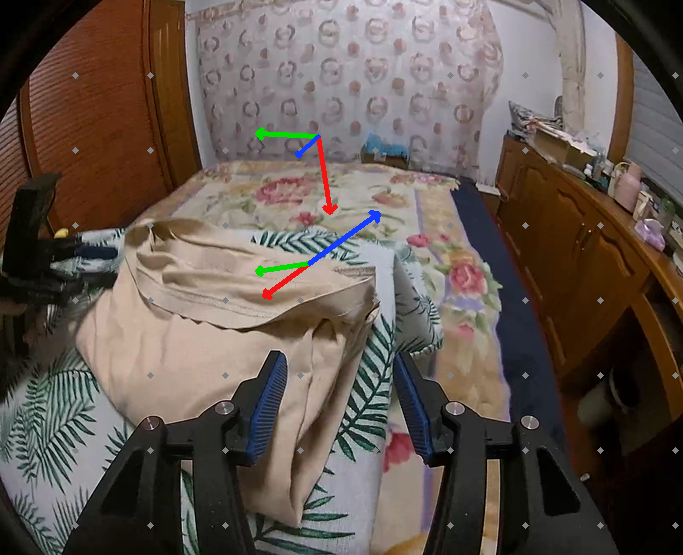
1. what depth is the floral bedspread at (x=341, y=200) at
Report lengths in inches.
42.8 inches
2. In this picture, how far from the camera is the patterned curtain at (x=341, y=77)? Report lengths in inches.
54.9 inches
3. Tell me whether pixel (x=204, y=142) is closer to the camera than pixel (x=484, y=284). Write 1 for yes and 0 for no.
0
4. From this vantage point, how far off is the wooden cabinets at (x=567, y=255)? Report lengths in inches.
34.8 inches
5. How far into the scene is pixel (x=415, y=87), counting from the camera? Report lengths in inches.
53.9 inches
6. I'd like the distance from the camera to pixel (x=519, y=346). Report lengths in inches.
19.3 inches
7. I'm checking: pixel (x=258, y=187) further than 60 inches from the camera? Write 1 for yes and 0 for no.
0
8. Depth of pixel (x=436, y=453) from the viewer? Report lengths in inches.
2.5 inches
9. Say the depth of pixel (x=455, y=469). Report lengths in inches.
2.1 inches
